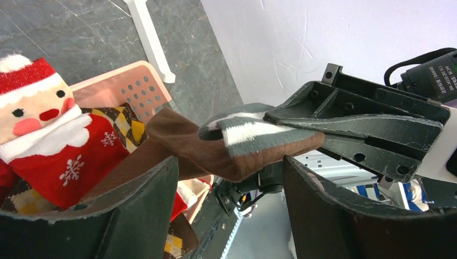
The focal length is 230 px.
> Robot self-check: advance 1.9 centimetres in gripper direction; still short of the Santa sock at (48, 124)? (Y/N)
Y.
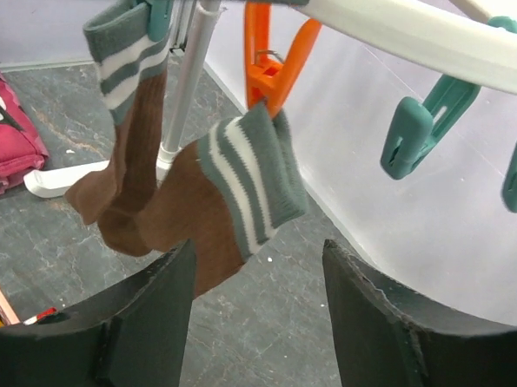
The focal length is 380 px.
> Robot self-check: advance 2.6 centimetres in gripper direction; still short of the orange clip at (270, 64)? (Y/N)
Y.
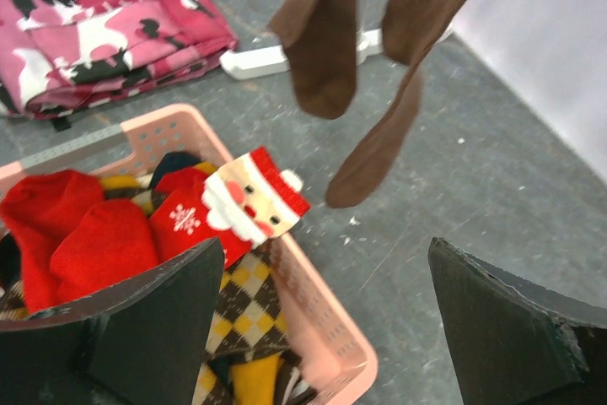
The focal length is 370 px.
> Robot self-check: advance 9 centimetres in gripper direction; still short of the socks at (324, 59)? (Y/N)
Y.
